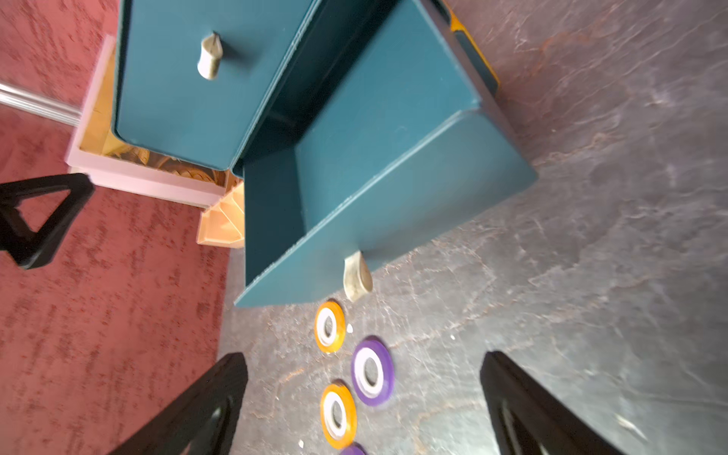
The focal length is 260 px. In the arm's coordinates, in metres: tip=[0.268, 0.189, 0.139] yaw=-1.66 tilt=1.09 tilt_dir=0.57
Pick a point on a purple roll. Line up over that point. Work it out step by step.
Purple roll: pixel (372, 394)
Going straight down, the gripper lands at: (504, 344)
Gap right in the picture: about -0.124 m
Gap up in the picture: about -0.050 m
Picture right, in the arm's axes = (cos(yaw), sin(yaw)) = (cos(-1.66), sin(-1.66)) = (-0.089, -0.996)
Picture up, in the arm's axes = (-sin(yaw), cos(yaw)) = (0.996, -0.089)
Move = gap right * picture right + gap up * picture up = -0.124 * (-0.089, -0.996) + (-0.050) * (0.996, -0.089) = (-0.039, 0.128) m
New position = tip + move = (0.268, 0.189) + (-0.039, 0.128) = (0.229, 0.317) m
Distance to move = sqrt((-0.039)^2 + 0.128^2) = 0.134 m
Lined up before the move (within 0.02 m)? 0.134 >= 0.02, so no
